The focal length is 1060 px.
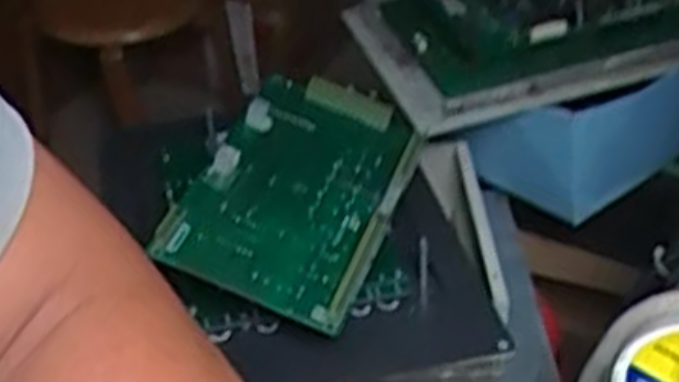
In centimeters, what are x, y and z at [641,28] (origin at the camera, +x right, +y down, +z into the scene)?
(22.0, -11.8, 77.6)

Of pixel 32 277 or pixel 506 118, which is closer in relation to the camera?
pixel 32 277

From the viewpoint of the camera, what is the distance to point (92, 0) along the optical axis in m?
1.494

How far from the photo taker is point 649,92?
0.746 meters

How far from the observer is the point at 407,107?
76.7 centimetres

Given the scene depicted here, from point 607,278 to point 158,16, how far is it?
2.860 ft

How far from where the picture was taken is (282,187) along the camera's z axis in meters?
0.660

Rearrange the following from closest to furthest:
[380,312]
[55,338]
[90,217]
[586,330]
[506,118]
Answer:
1. [55,338]
2. [90,217]
3. [380,312]
4. [506,118]
5. [586,330]

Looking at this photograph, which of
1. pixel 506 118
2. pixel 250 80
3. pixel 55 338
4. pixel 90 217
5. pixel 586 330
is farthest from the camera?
pixel 250 80

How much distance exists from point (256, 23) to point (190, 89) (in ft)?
0.606

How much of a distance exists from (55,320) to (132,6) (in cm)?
130.0

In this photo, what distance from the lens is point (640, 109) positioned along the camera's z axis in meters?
0.762

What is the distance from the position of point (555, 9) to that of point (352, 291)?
294mm

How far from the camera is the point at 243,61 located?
5.219 ft

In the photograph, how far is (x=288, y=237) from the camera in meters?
0.628

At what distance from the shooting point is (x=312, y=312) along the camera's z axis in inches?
23.23

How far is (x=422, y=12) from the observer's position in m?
0.840

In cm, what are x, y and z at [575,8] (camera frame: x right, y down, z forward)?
(16.7, -12.9, 75.1)

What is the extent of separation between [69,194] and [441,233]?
44.7cm

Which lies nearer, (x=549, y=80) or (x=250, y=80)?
(x=549, y=80)

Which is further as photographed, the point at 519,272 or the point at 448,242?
the point at 519,272

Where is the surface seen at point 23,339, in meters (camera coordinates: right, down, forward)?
(-0.074, 0.035, 0.248)

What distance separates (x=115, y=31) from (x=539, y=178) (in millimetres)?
880
